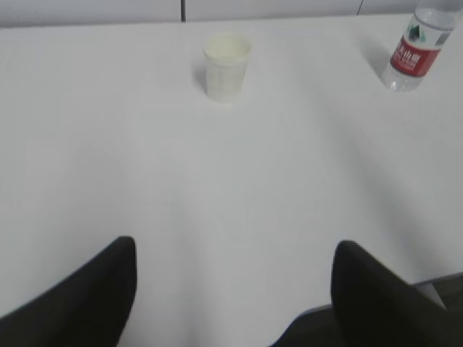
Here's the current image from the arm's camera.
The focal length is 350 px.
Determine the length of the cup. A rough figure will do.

Maybe 10 centimeters.

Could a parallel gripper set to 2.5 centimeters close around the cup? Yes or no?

No.

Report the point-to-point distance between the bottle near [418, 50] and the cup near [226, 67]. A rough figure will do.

About 28 centimeters apart.

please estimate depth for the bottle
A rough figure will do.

Estimated at 52 centimeters.

